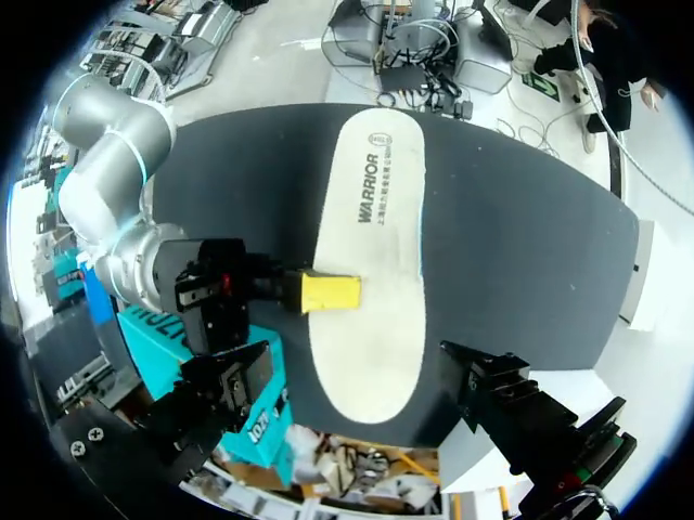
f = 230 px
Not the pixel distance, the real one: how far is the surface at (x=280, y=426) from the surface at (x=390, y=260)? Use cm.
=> 47 cm
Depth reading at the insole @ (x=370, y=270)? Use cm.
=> 15 cm
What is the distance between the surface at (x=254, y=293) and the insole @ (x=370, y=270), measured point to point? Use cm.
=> 9 cm
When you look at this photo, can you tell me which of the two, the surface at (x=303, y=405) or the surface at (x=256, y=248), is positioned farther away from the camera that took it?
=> The surface at (x=303, y=405)
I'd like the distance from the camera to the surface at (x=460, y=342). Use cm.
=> 34 cm
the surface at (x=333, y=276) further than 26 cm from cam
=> No
